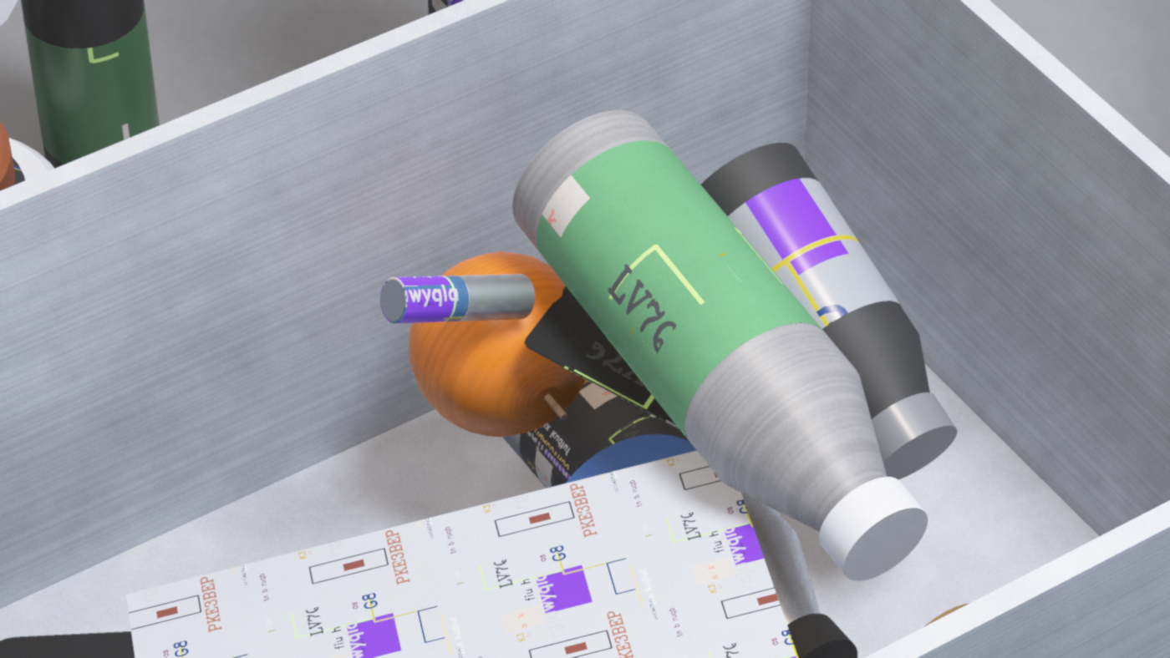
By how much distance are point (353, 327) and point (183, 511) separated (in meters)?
0.09

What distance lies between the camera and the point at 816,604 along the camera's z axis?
116.1 cm

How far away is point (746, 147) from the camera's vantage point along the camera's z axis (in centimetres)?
127.9

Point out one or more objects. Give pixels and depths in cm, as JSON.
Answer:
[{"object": "battery", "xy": [457, 298], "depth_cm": 113.2}]

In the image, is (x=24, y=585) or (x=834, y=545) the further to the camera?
(x=24, y=585)

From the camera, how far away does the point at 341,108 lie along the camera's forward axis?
3.787 feet

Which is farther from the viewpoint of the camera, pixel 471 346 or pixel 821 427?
pixel 471 346

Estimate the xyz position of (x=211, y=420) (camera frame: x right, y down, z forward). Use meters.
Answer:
(-0.123, 0.030, 1.209)

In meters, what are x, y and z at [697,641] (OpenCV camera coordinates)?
(0.033, 0.091, 1.069)

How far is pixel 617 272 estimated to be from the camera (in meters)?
1.12

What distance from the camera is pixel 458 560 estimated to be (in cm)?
111.1

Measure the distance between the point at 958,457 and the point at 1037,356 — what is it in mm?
56

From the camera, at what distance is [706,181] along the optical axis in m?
1.17

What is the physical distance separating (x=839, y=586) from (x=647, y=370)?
0.448ft

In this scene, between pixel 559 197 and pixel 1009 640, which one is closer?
pixel 1009 640

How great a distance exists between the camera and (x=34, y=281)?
1125 millimetres

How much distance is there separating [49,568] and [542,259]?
0.647 feet

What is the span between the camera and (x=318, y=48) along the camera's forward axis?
4.641 ft
